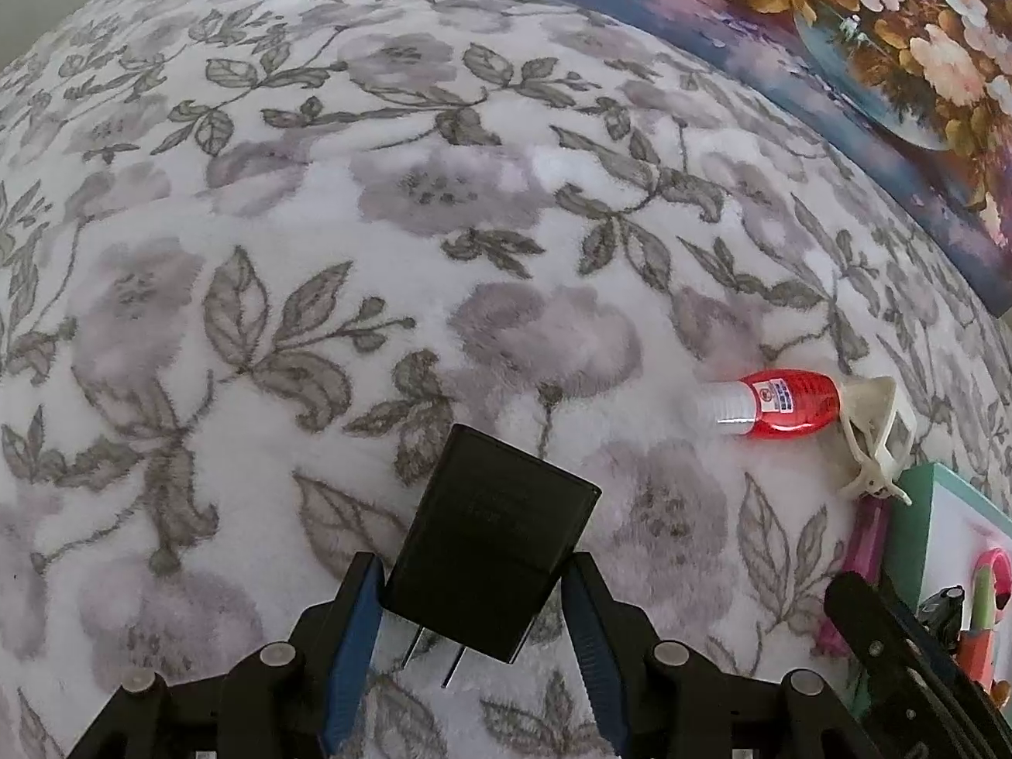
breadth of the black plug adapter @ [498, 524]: 0.038 m
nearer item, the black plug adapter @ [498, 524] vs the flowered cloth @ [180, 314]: the black plug adapter
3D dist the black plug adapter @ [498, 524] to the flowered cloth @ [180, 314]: 0.134 m
